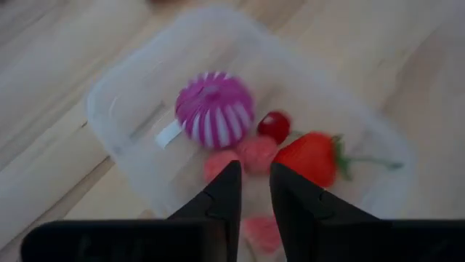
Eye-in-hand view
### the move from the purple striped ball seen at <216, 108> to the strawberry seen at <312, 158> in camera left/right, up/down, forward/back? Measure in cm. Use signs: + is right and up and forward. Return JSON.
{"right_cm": 5.8, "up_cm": -3.0, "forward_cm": -0.7}

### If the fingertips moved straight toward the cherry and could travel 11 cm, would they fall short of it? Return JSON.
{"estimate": false}

